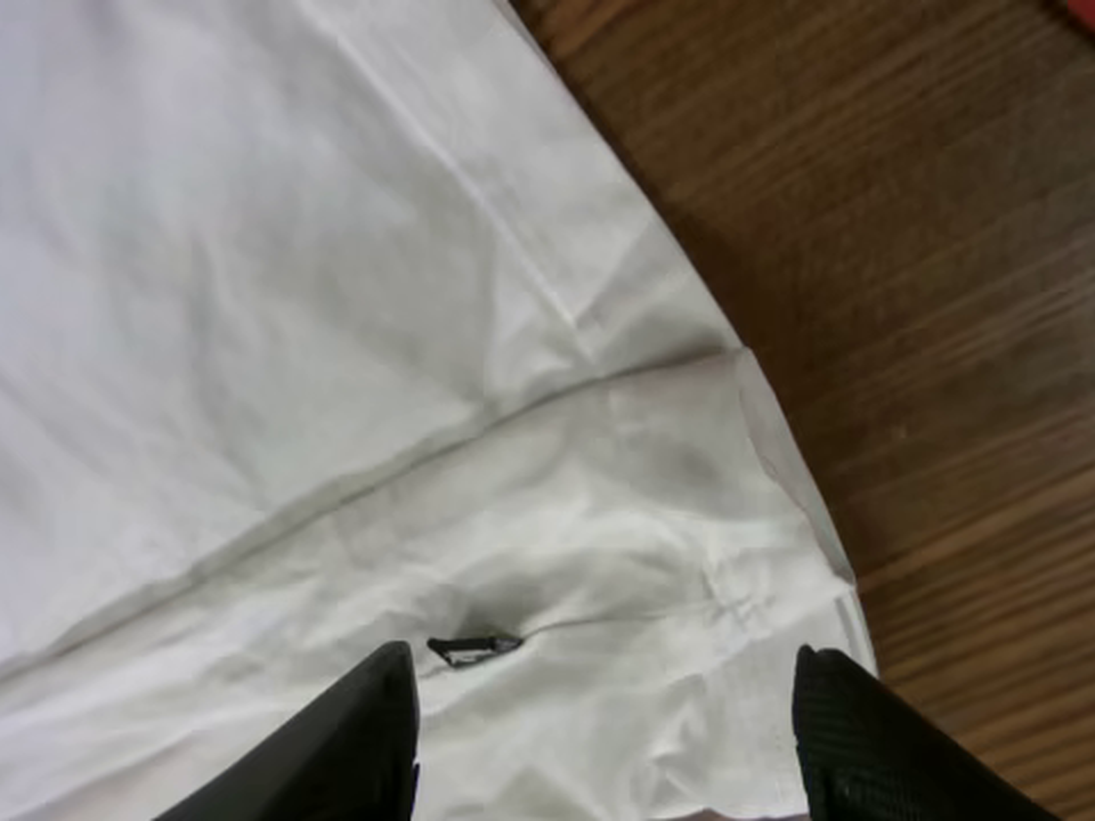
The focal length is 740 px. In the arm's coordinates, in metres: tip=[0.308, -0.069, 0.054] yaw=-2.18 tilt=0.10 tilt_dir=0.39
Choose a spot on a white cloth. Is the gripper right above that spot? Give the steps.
White cloth: pixel (288, 242)
Where the gripper would land: (648, 474)
Gap right in the image ~ -0.073 m
Gap up in the image ~ 0.044 m
Image right, in the arm's axes = (cos(yaw), sin(yaw)) = (cos(-2.18), sin(-2.18)) = (-0.572, -0.820)
Image up, in the arm's axes = (-sin(yaw), cos(yaw)) = (0.820, -0.572)
Move = gap right * image right + gap up * image up = -0.073 * (-0.572, -0.820) + 0.044 * (0.820, -0.572) = (0.078, 0.035) m
Target = tip + move = (0.308, -0.069) + (0.078, 0.035) = (0.386, -0.034) m
Distance to move = sqrt(0.078**2 + 0.035**2) = 0.085 m
Lined up (within 0.02 m)? 0.085 >= 0.02, so no
